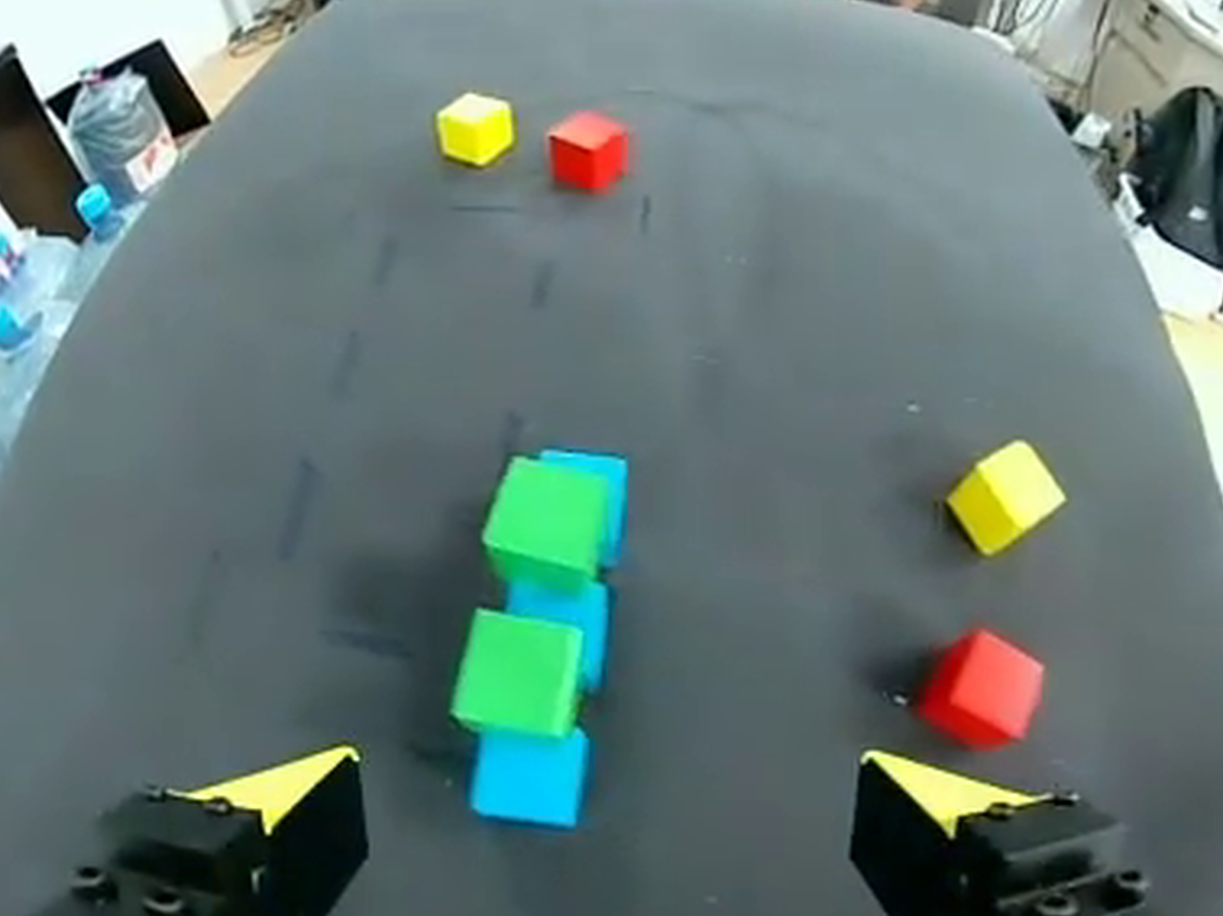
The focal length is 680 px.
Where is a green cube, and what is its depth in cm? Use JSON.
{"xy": [522, 661], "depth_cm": 17.7}
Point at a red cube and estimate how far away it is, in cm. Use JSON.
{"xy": [981, 694], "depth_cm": 20.1}
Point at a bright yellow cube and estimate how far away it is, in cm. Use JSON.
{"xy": [470, 124], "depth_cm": 33.1}
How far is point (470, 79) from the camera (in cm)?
40.5
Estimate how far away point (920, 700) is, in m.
0.23
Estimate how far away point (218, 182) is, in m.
0.36
